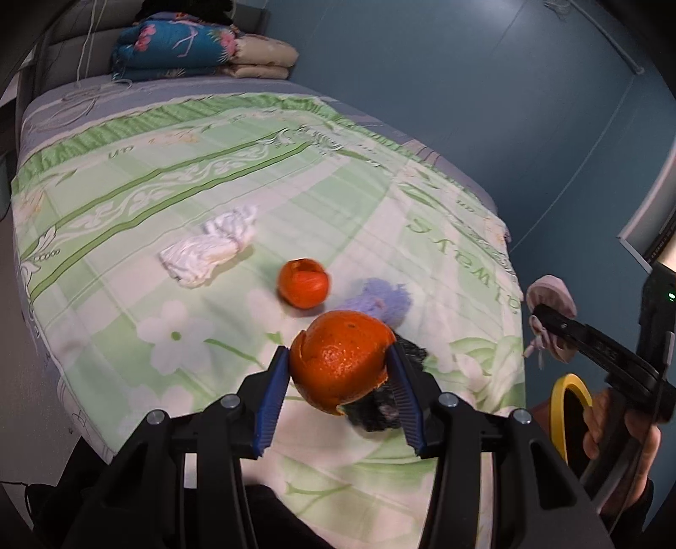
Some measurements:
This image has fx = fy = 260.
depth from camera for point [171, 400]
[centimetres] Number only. 15.5
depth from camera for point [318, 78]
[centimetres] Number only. 145.2
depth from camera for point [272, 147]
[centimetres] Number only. 51.2
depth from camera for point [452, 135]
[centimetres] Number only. 132.2
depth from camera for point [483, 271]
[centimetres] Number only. 51.3
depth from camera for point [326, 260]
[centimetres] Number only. 33.6
